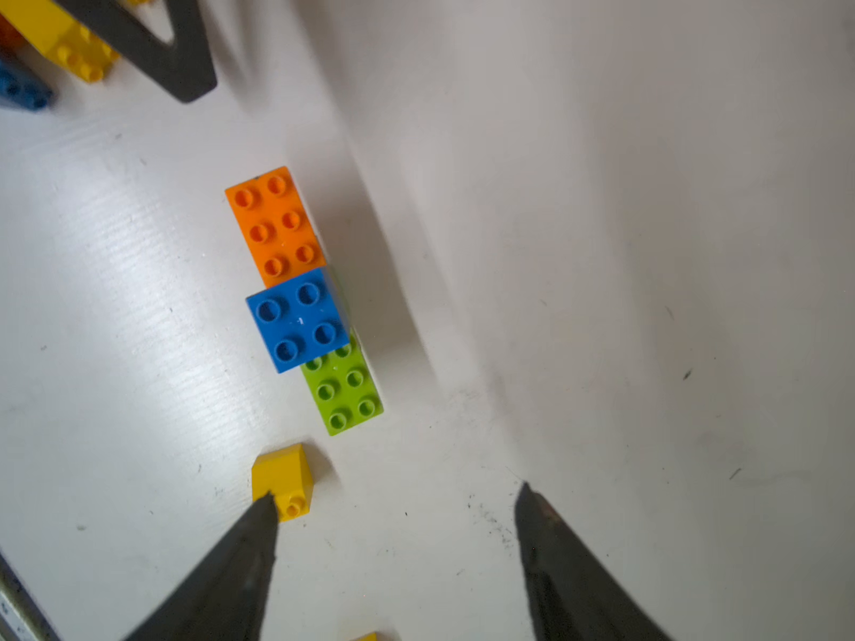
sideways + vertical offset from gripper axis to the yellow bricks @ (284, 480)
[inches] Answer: left by 2.7; down by 4.1
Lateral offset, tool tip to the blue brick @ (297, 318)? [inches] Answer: left by 1.5
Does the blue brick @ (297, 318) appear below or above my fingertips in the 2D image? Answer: above
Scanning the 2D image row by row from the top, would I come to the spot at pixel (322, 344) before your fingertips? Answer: yes
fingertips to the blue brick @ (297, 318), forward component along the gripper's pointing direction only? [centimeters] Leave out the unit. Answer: 6.8
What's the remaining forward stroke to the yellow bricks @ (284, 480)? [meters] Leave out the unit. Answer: 0.099
